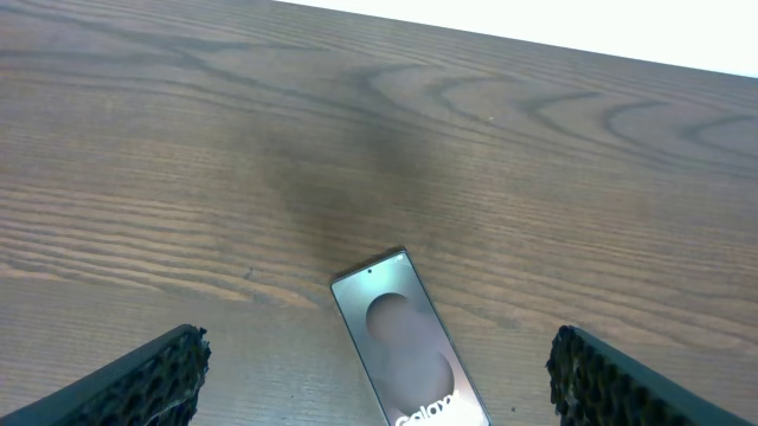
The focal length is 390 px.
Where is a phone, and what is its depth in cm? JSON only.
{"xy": [428, 395], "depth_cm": 31.5}
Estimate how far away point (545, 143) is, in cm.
42.9
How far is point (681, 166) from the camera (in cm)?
43.9
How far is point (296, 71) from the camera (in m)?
0.428
